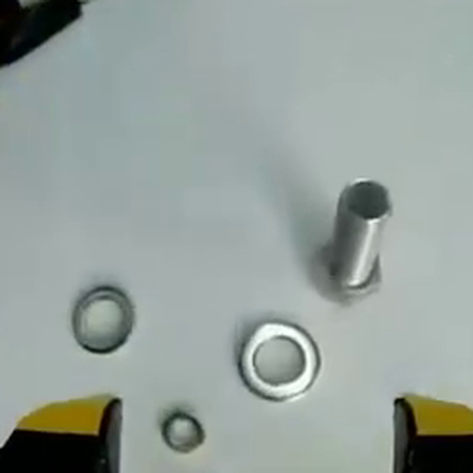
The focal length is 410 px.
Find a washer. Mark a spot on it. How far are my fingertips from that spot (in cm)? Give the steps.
Where the fingertips would meet: pixel (249, 410), depth ≈ 12.5 cm
Washer: pixel (267, 332), depth ≈ 17.8 cm
Forward = object depth - fingertip depth = 17.8 - 12.5 = 5.3 cm
Right of the fingertips ≈ 0.9 cm
Down from the fingertips ≈ -1.4 cm
Total distance = sqrt(forward^2 + right^2 + down^2) = sqrt(5.3^2 + 0.9^2 + (-1.4)^2) = 5.6 cm
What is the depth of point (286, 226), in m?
0.204
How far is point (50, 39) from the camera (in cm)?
33.9
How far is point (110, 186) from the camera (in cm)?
23.3
